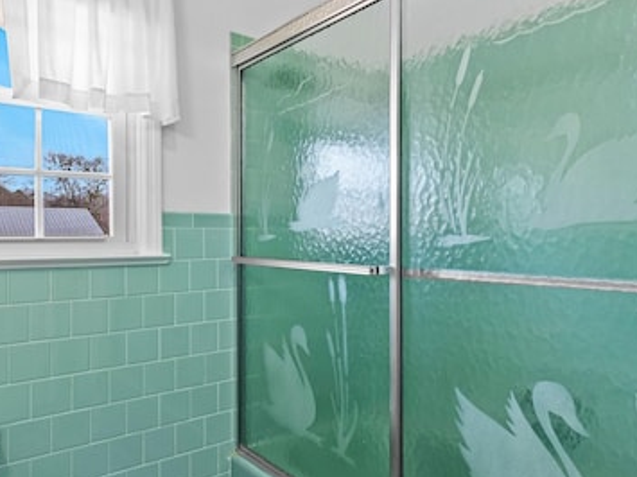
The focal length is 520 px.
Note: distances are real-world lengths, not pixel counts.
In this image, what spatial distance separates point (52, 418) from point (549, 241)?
1.46 meters

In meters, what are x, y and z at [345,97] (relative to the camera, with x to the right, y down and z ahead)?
(0.07, -0.41, 1.53)

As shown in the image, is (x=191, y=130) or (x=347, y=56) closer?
(x=347, y=56)

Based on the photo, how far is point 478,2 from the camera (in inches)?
46.7

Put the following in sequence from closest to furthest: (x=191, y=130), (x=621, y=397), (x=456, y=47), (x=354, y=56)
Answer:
(x=621, y=397), (x=456, y=47), (x=354, y=56), (x=191, y=130)

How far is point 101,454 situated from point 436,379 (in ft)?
3.62

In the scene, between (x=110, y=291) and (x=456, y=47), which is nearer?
(x=456, y=47)

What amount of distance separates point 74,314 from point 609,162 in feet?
4.80

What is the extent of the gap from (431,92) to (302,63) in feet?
1.89

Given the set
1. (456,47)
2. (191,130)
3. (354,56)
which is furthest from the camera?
(191,130)

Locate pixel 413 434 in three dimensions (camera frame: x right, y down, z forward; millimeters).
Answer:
(235, 497, 1347)

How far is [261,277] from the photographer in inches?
73.9

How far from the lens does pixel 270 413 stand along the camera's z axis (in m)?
1.85

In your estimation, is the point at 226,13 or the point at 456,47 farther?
the point at 226,13

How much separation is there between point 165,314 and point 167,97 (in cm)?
74

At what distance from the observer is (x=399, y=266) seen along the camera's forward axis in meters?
1.35

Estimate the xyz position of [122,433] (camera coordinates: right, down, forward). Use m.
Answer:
(-0.65, 0.65, 1.68)

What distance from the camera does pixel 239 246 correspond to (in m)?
1.96

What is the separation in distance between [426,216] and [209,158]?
3.03 feet

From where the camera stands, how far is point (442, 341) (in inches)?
50.3

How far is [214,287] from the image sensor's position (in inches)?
75.2

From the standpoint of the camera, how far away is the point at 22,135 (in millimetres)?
1523

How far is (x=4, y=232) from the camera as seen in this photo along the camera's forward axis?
58.1 inches
